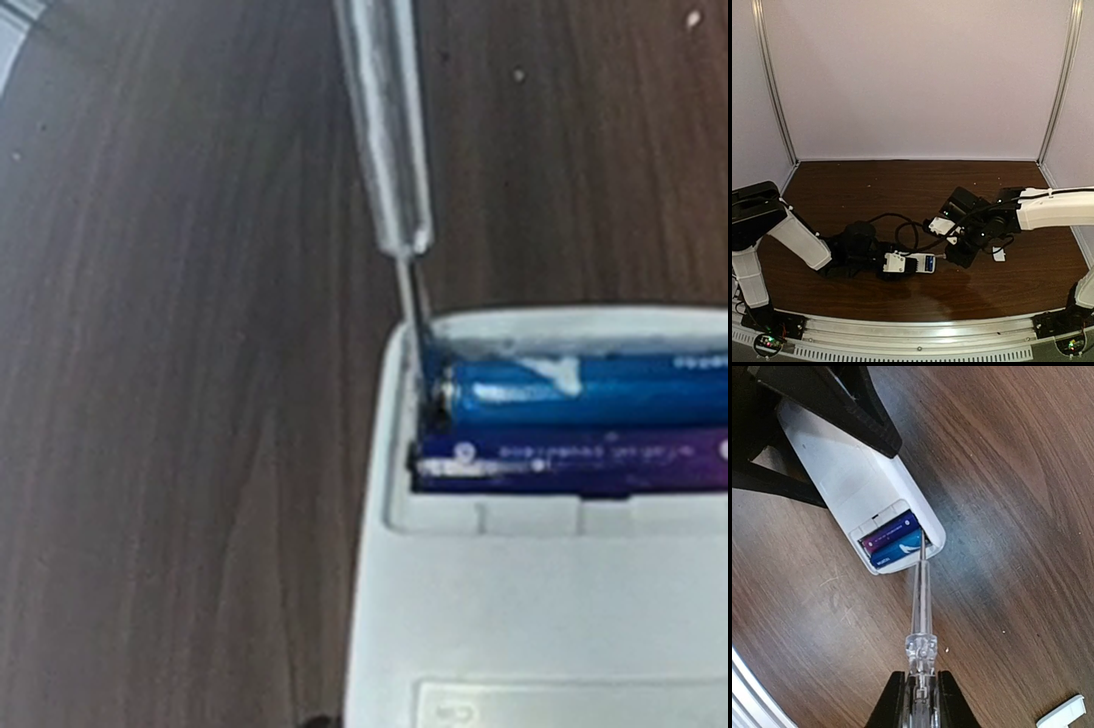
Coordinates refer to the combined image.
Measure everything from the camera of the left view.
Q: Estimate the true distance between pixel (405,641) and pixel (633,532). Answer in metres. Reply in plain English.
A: Pixel (405,641) and pixel (633,532) are 0.027 m apart.
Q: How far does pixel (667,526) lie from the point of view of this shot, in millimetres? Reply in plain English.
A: The z-distance from the camera to pixel (667,526) is 97 mm.
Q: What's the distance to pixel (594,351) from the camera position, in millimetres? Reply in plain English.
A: The camera sees pixel (594,351) at a depth of 114 mm.
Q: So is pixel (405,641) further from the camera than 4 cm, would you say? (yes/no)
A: Yes.
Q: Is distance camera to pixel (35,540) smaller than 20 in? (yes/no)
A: Yes.
